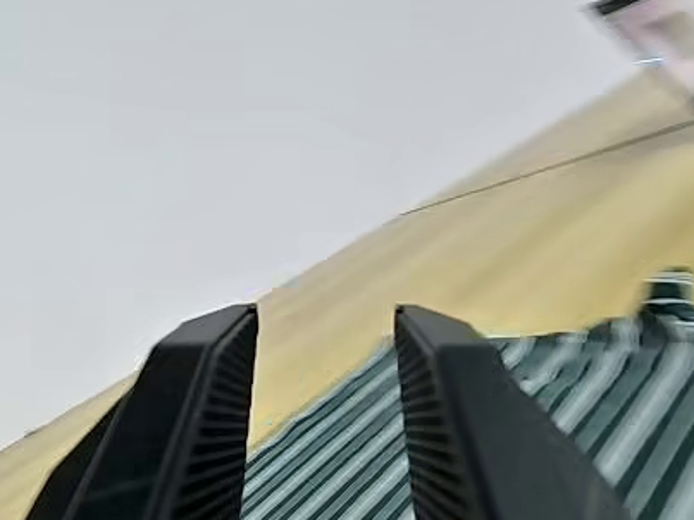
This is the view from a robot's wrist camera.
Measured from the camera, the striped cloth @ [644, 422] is 26 cm away.
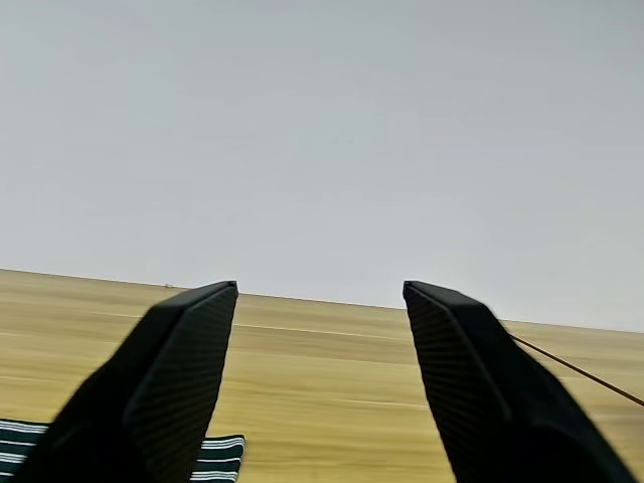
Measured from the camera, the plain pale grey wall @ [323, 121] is 57 cm away.
